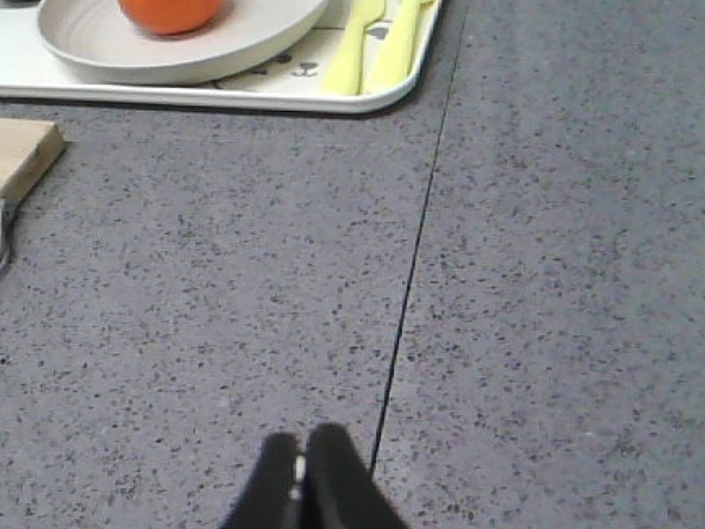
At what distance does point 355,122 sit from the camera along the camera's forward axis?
451mm

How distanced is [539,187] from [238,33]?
0.799 ft

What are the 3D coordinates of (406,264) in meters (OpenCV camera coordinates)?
(0.024, 0.000, 0.363)

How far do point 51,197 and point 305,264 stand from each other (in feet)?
0.51

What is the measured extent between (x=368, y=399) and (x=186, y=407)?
0.238 feet

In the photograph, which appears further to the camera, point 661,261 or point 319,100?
point 319,100

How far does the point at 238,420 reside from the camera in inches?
12.13

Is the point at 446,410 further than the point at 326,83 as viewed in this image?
No

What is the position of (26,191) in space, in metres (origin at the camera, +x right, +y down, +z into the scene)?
(-0.176, -0.040, 0.425)

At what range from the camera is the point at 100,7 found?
568mm

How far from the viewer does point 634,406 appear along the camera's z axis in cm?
30.0

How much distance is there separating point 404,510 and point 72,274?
200 millimetres

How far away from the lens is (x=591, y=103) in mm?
444

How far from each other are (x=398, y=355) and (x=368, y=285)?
4.2cm

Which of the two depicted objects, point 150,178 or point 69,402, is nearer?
point 69,402

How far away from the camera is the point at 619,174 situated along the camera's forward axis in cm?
39.8

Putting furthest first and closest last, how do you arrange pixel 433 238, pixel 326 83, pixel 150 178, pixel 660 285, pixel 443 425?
pixel 326 83 > pixel 150 178 > pixel 433 238 > pixel 660 285 > pixel 443 425

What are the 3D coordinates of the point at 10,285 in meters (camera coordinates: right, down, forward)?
(-0.164, 0.010, 0.375)

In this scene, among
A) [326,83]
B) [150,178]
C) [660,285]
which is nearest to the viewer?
[660,285]

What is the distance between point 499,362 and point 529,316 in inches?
1.09

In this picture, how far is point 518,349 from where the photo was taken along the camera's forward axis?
323mm

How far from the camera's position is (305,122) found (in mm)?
455

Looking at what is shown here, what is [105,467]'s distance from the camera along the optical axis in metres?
0.30
